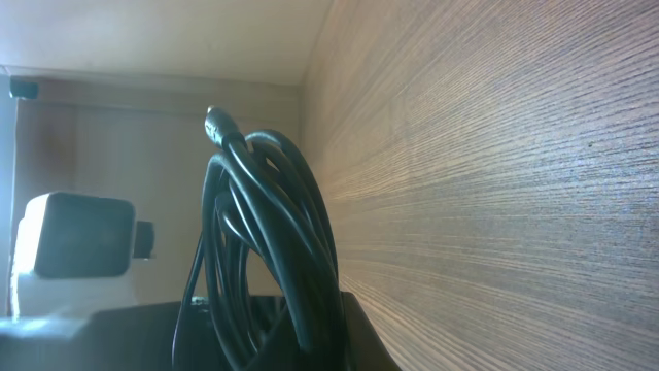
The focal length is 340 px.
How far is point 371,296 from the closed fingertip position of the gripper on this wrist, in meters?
0.363

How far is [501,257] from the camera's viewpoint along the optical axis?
0.217 meters

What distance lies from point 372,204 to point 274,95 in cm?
65.3

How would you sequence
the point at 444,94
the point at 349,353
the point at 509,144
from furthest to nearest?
the point at 444,94 > the point at 509,144 > the point at 349,353

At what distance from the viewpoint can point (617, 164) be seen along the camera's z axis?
0.150 metres

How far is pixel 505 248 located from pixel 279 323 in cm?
19.0

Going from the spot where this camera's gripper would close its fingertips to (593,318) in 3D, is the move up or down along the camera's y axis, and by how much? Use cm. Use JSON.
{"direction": "down", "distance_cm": 3.0}

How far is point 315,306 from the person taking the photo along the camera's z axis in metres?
0.076

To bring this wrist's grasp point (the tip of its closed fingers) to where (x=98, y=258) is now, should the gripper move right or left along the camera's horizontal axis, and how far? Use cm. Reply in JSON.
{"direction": "left", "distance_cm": 11.4}

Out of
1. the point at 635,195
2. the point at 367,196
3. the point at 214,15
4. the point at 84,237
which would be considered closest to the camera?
the point at 635,195

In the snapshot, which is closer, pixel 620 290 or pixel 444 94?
pixel 620 290

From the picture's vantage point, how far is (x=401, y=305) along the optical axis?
1.163 ft

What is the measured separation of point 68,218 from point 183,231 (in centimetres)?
78.4

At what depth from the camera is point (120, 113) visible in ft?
2.979

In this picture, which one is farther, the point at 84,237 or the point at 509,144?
the point at 509,144

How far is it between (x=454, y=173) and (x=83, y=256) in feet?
0.819

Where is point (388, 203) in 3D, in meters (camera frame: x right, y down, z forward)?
(0.072, 0.022, 0.385)

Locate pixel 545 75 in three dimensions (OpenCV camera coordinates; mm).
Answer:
(124, -61, 187)

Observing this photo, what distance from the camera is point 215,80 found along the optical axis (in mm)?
957

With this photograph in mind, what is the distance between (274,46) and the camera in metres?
0.802

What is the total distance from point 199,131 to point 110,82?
27.1cm

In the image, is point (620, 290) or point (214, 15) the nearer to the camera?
point (620, 290)

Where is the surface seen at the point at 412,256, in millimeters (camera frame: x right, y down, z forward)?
(85, 71, 331)

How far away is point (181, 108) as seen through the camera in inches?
36.87

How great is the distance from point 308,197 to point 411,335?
0.296 meters

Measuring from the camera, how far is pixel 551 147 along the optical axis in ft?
0.599

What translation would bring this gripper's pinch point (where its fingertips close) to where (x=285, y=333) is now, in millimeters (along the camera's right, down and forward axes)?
(-8, -5, -27)
